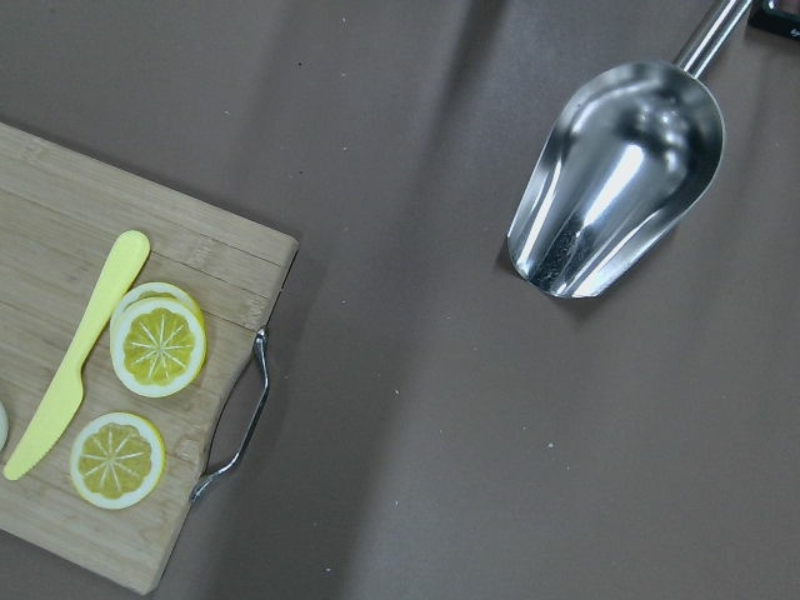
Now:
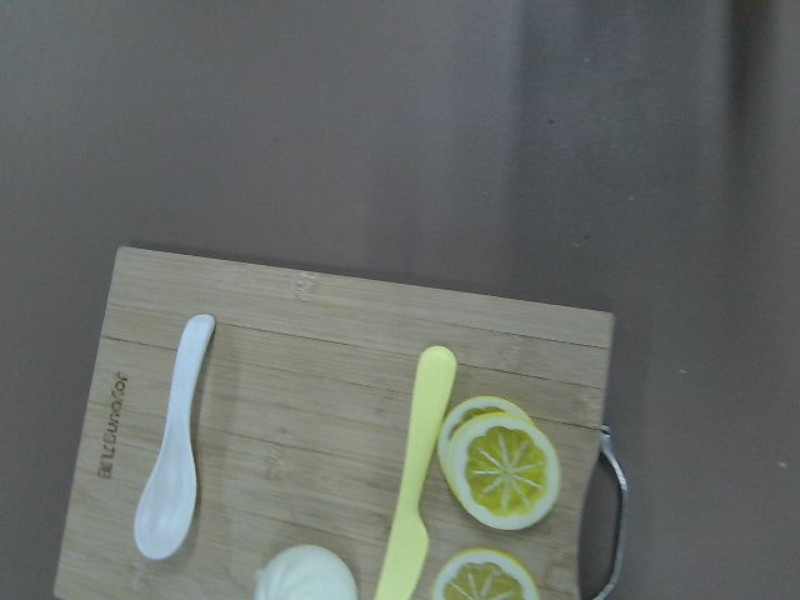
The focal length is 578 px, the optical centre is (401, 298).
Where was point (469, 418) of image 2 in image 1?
[144, 298]
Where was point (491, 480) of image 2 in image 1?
[144, 353]
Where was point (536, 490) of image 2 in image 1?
[180, 368]
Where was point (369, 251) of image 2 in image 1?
[110, 136]
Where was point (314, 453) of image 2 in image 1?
[3, 303]
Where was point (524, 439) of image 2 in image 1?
[182, 323]
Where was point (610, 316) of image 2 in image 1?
[291, 240]
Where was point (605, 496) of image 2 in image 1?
[254, 393]
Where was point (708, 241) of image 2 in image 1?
[393, 200]
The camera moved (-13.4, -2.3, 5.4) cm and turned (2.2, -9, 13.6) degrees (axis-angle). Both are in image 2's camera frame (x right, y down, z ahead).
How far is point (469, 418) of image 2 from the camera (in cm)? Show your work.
In image 1: (144, 298)
Lens distortion: small
Without the rotation = (144, 298) rotated by (-2.2, 9, -13.6) degrees = (254, 366)
Disparity in x = 254 − 469 = -215 px
Pixels from centre = 254 − 401 = -147 px
Depth = (focal length × move right − pixels from centre × move ahead) ÷ disparity = (578 × (-13.4) − (-147) × 5.4) ÷ (-215) = (-7745.2 − (-793.8)) ÷ (-215) = -6951.4 ÷ (-215) = 32.3 cm
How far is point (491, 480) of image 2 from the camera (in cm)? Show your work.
In image 1: (144, 353)
Lens distortion: small
Without the rotation = (144, 353) rotated by (-2.2, 9, -13.6) degrees = (266, 418)
Disparity in x = 266 − 491 = -225 px
Pixels from centre = 266 − 401 = -135 px
Depth = (focal length × move right − pixels from centre × move ahead) ÷ disparity = (578 × (-13.4) − (-135) × 5.4) ÷ (-225) = (-7745.2 − (-729)) ÷ (-225) = -7016.2 ÷ (-225) = 31.2 cm
